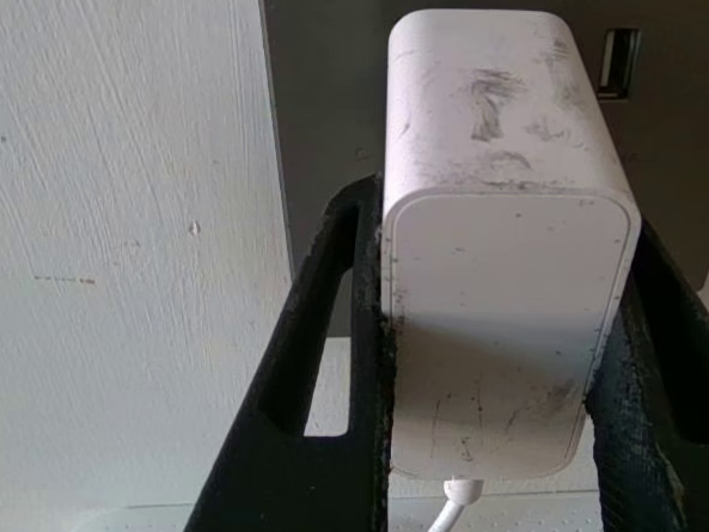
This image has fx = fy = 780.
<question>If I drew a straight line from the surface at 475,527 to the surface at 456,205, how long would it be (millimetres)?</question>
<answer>138</answer>
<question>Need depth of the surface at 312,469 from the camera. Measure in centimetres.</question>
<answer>7.7</answer>
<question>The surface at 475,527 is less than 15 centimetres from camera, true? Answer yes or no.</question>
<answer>no</answer>
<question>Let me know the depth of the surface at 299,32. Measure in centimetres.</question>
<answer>13.0</answer>
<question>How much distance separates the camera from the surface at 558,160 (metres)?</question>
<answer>0.089</answer>
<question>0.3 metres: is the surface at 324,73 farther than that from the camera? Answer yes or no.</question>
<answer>no</answer>
